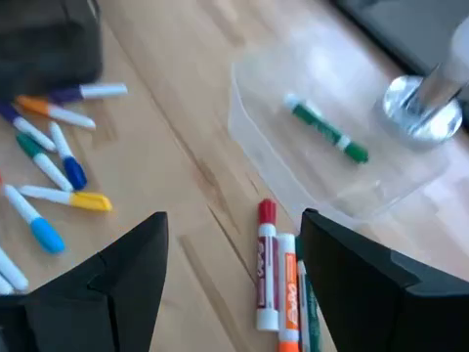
[request] Would cropping away the right half of the photo leave the orange marker at (37, 106) in it?
[reply] yes
[request] Would a coin placed midway between the red marker at (267, 313) and the orange marker at (37, 106) be on the right of the orange marker at (37, 106) in the photo?
[reply] yes
[request] If the image is covered over from the top downward, is the orange marker at (37, 106) hidden before the red marker at (267, 313)?
[reply] yes
